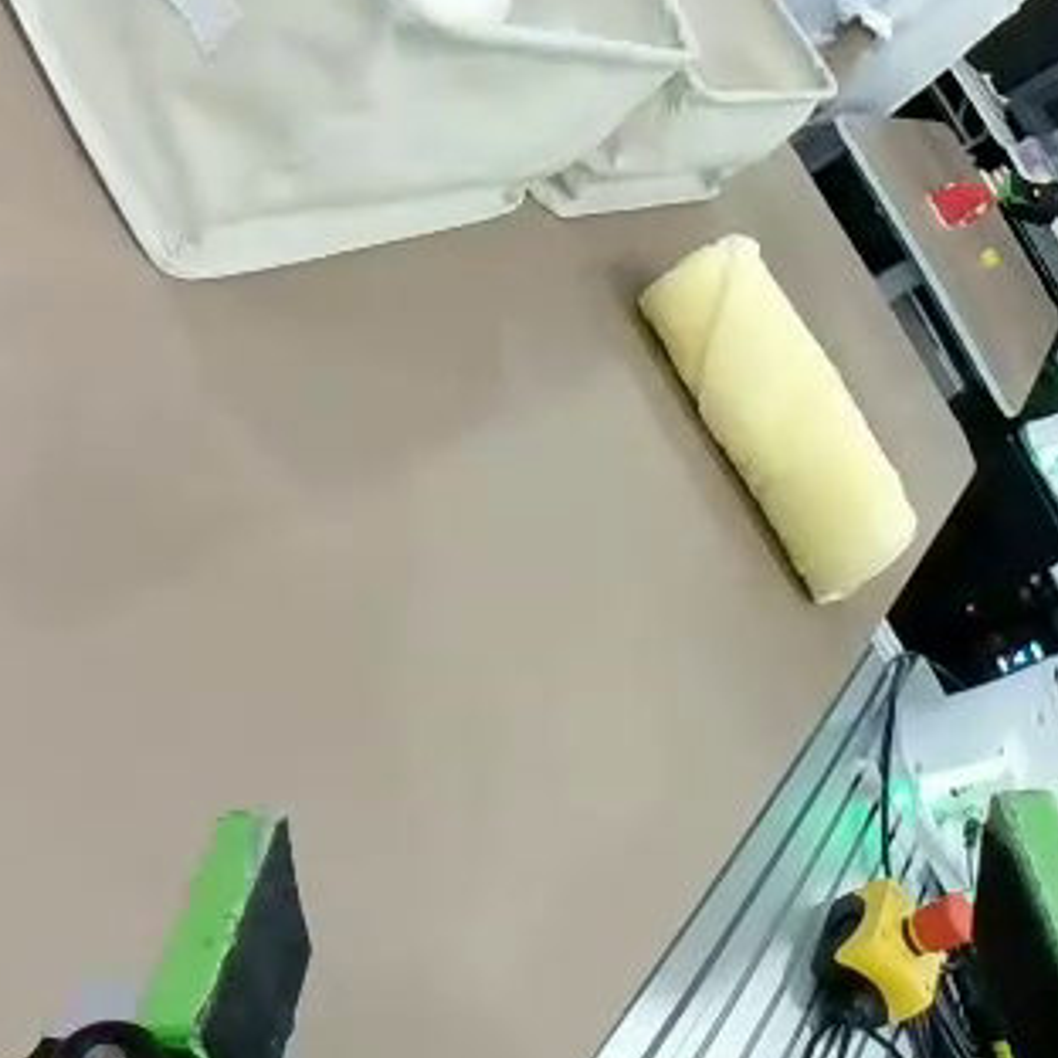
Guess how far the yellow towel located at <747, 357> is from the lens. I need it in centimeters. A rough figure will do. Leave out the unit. 69
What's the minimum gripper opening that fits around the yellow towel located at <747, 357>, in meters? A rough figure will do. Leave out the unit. 0.08
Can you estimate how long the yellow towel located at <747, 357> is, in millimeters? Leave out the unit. 208
